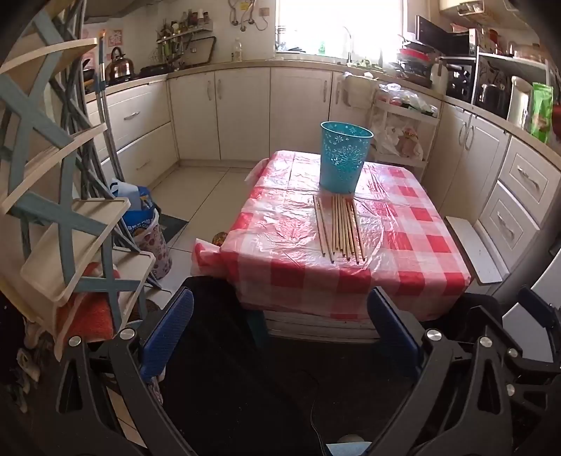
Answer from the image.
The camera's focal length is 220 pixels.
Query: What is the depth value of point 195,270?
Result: 45.5 cm
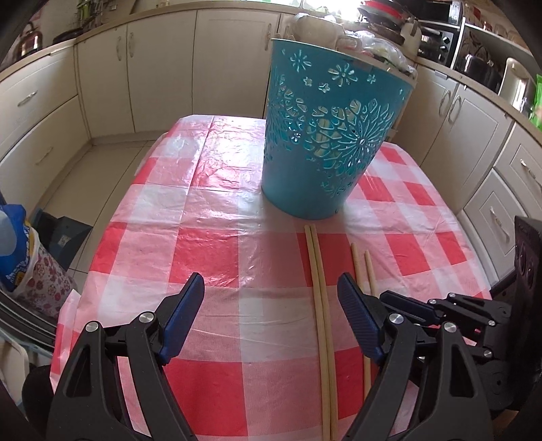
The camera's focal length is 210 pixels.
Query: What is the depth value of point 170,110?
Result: 90.7 cm
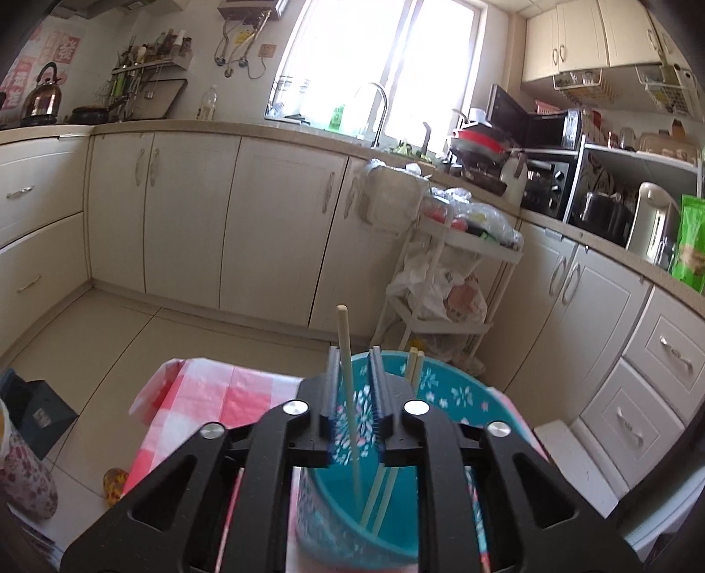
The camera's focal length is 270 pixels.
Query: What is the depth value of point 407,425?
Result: 7.4 cm
